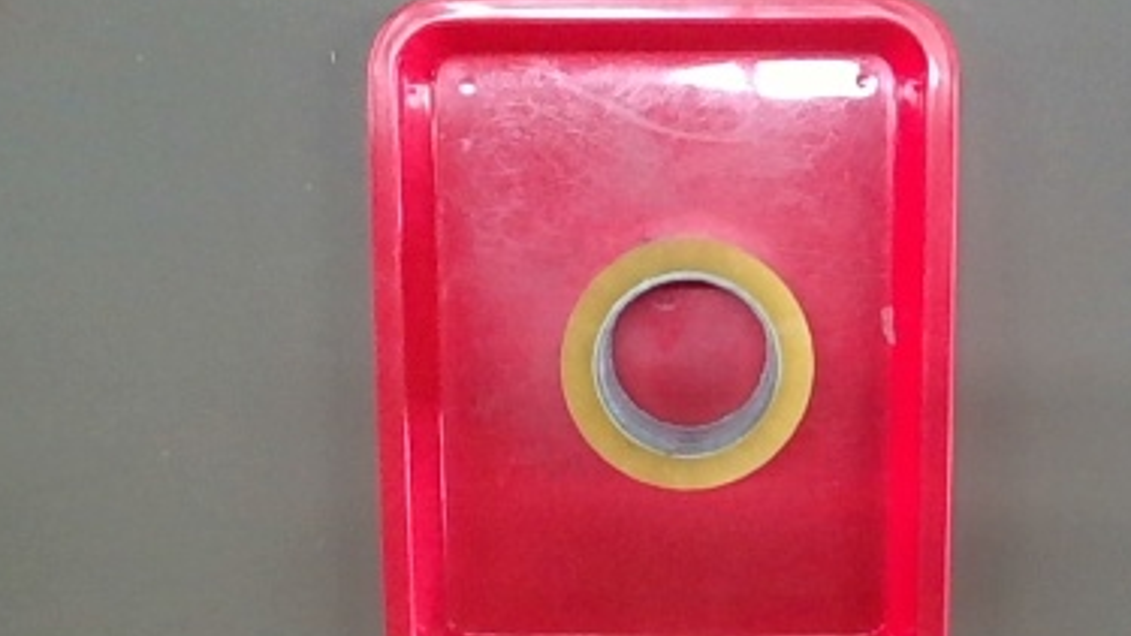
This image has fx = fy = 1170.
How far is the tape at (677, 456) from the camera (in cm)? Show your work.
Physical size ≈ 11.1 cm
Edge pixels: (687, 239), (687, 489)
Size in pixels = 489 - 239 = 250 px
Distance from the camera = focal length · physical size / size in pixels = 1170 · 11.1 / 250 = 51.9 cm
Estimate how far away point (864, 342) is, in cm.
56.3
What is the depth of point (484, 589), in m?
0.576
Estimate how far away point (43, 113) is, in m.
0.559
